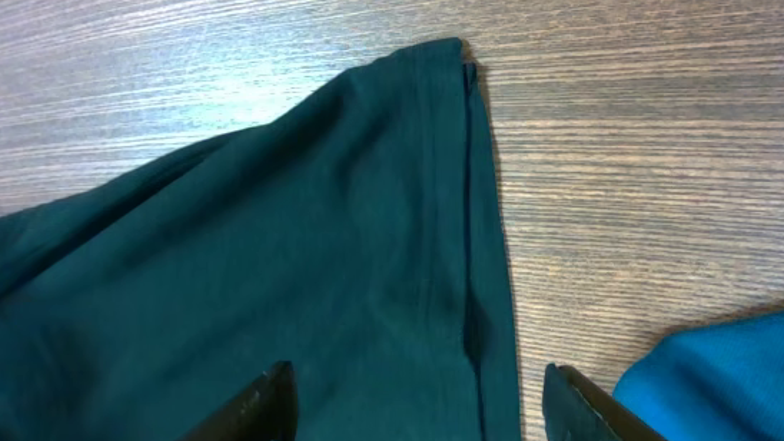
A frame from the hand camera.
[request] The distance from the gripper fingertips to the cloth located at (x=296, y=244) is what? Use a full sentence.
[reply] Measured at the fingertips, my distance to the cloth located at (x=296, y=244) is 0.137 metres.
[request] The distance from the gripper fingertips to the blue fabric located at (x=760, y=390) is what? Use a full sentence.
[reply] Measured at the fingertips, my distance to the blue fabric located at (x=760, y=390) is 0.120 metres.
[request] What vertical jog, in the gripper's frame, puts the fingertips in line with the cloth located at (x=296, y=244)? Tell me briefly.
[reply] Go 0.031 metres down.
